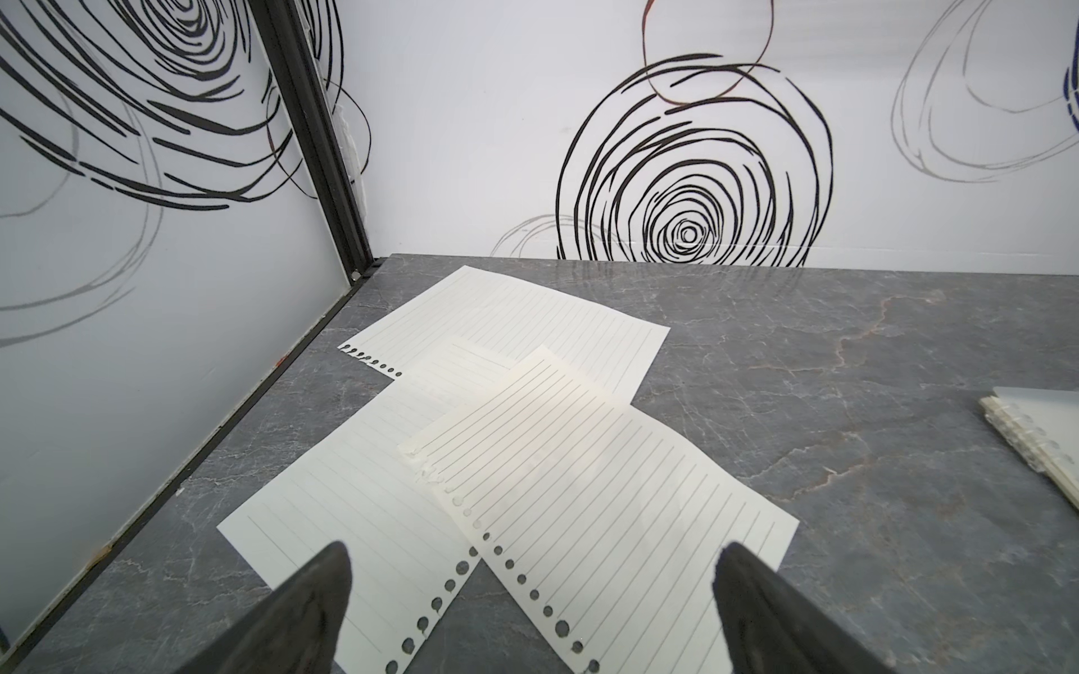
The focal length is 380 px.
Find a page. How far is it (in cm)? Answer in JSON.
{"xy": [496, 310], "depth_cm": 38.1}
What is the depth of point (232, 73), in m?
0.347
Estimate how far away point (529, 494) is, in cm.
23.0
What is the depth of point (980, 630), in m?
0.172
